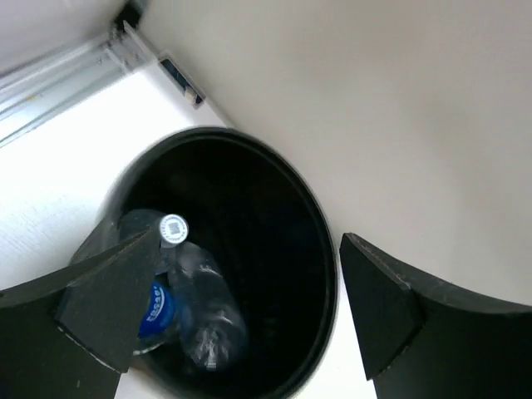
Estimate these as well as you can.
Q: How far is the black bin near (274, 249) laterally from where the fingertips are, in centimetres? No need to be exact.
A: 2 cm right to line up with the black bin near (274, 249).
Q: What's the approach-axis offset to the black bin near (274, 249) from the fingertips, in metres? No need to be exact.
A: Close to 0.12 m.
